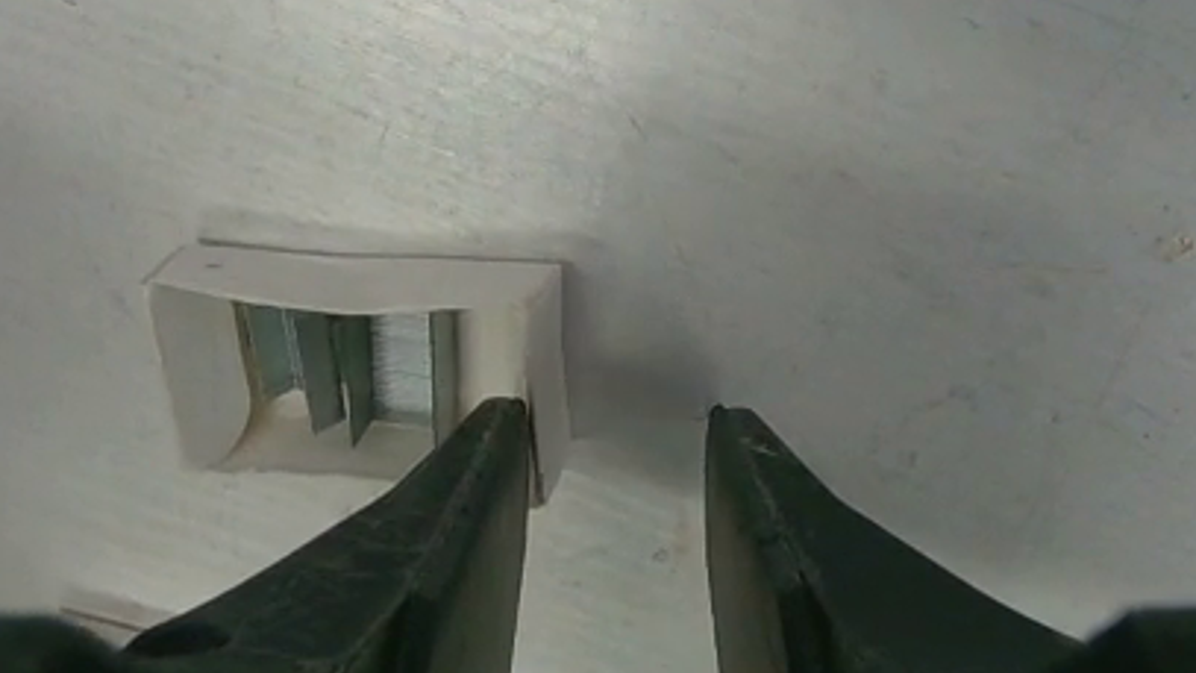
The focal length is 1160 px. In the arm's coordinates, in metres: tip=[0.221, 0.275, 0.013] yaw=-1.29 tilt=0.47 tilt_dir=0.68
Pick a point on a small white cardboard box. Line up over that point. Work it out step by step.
Small white cardboard box: pixel (503, 301)
Where the gripper would land: (629, 388)
Offset right in the picture: about -0.015 m
Offset up in the picture: about 0.016 m
Picture right, in the arm's axes = (cos(yaw), sin(yaw)) = (cos(-1.29), sin(-1.29)) = (0.277, -0.961)
Picture up, in the arm's axes = (-sin(yaw), cos(yaw)) = (0.961, 0.277)
Move = offset right * picture right + offset up * picture up = -0.015 * (0.277, -0.961) + 0.016 * (0.961, 0.277) = (0.011, 0.019) m
Goal = tip + move = (0.221, 0.275) + (0.011, 0.019) = (0.232, 0.294) m
Length of the move = sqrt(0.011^2 + 0.019^2) = 0.022 m
Lined up to begin with (within 0.02 m)? 0.022 >= 0.02, so no
